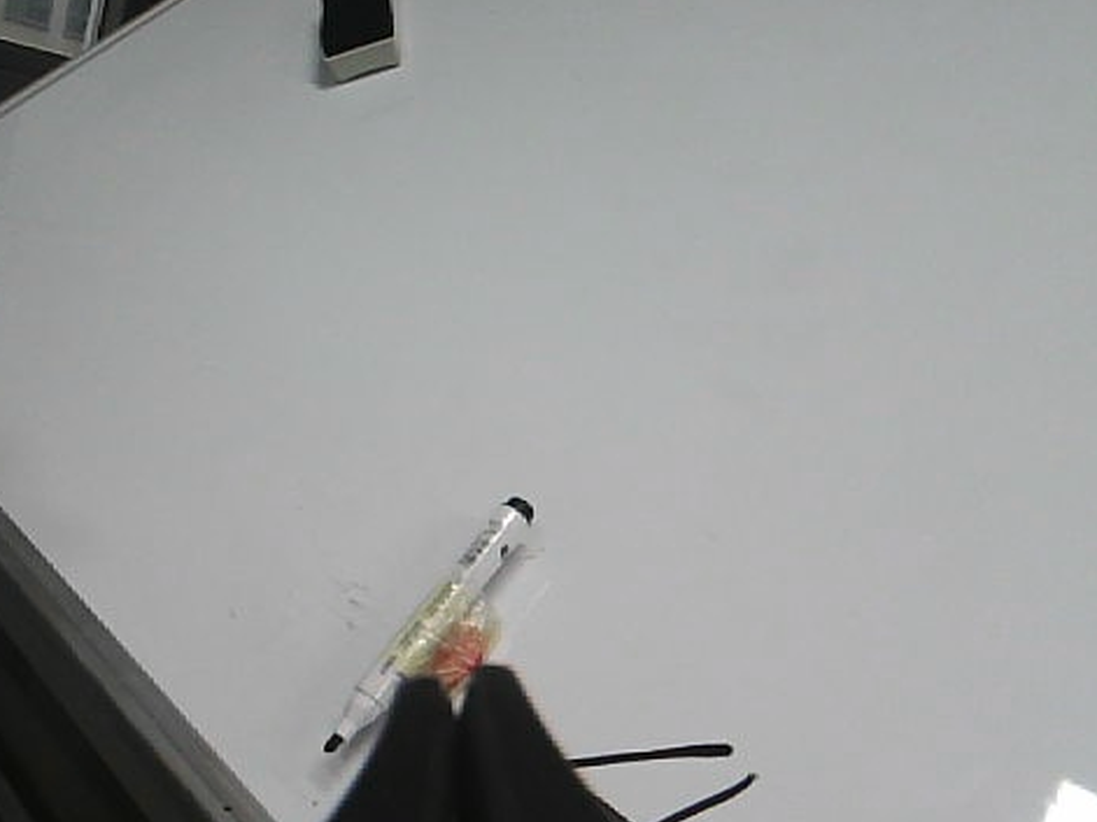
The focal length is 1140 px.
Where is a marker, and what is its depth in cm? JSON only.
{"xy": [408, 657], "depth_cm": 45.2}
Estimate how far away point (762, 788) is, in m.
0.395
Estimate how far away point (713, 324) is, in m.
0.546
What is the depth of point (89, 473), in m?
0.607
